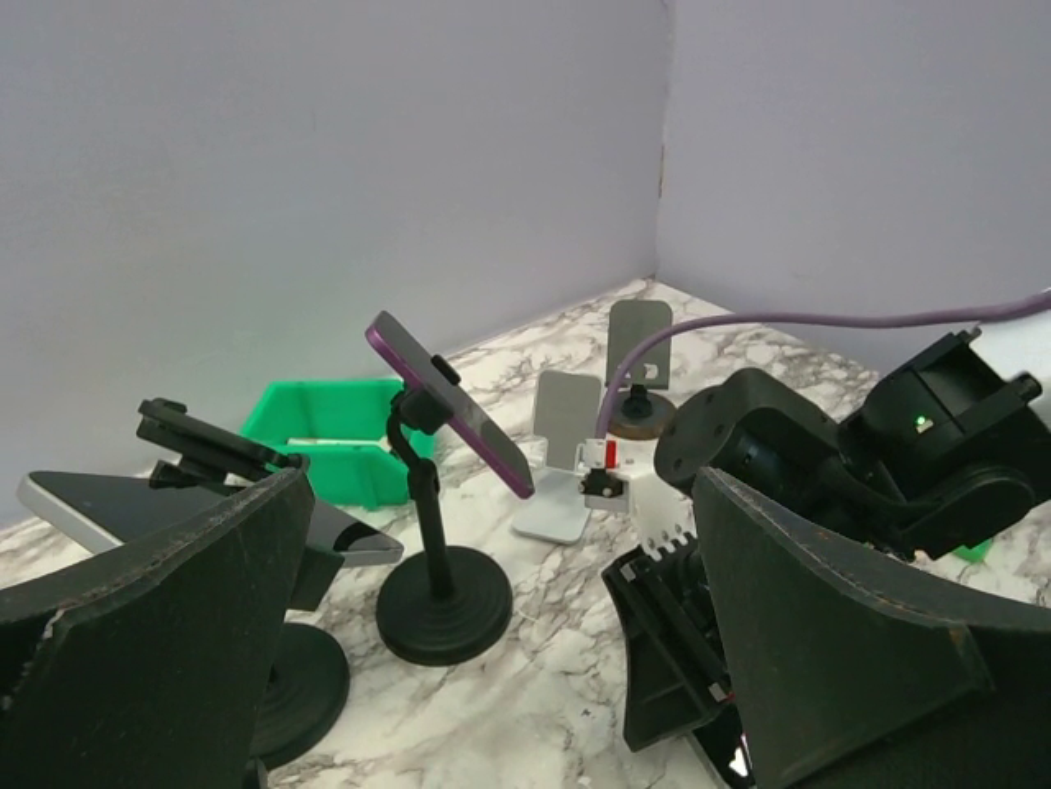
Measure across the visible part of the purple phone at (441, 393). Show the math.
Physical size: about 14.5 cm
Edges: (373, 321), (533, 490)
Size in pixels = sqrt((533 - 373)^2 + (490 - 321)^2) = 233 px
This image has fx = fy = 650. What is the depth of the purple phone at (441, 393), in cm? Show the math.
Depth = focal length * physical size / size in pixels = 650 * 14.5 / 233 = 40.5 cm
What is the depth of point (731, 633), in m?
0.122
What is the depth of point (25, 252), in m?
0.554
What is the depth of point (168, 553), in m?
0.093
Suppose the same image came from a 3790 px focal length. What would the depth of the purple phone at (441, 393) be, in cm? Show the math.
Depth = focal length * physical size / size in pixels = 3790 * 14.5 / 233 = 235.9 cm
